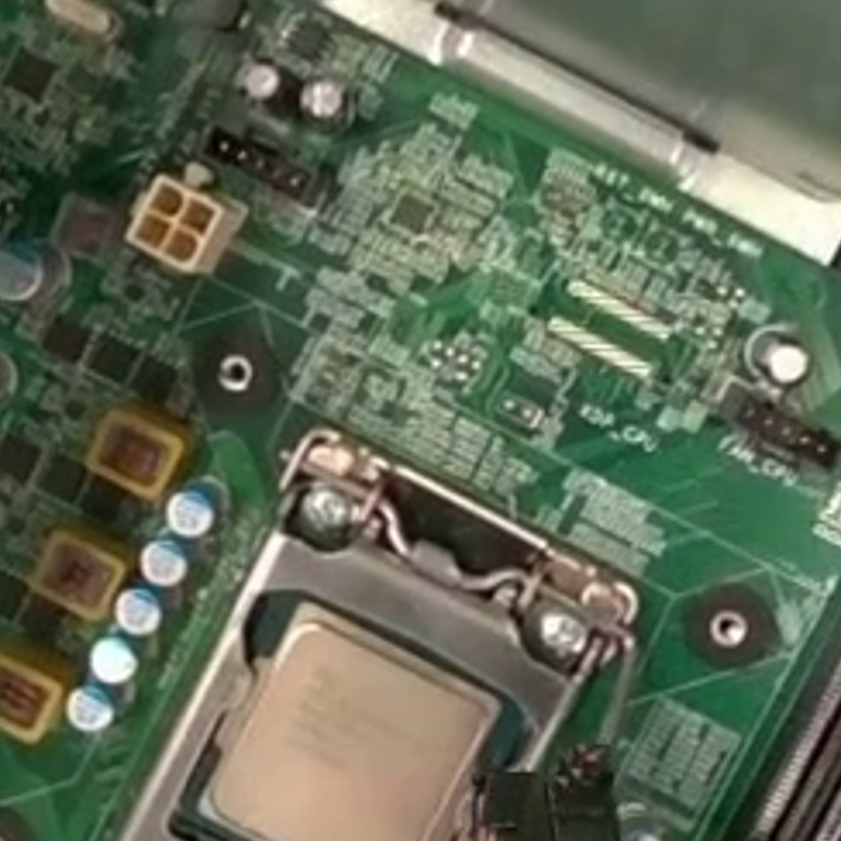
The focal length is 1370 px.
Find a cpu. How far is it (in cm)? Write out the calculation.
Position in the image: (349, 735)
Edges: (243, 704), (452, 811)
Size in the image = sqrt((452 - 243)^2 + (811 - 704)^2) = 235 px
True size ≈ 3.1 cm
Distance from the camera = focal length * true size / size in the image = 1370 * 3.1 / 235 = 18.1 cm
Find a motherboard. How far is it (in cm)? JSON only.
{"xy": [398, 242], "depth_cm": 18.7}
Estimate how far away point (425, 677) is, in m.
0.181
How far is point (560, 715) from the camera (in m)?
0.183
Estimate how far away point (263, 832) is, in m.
0.183
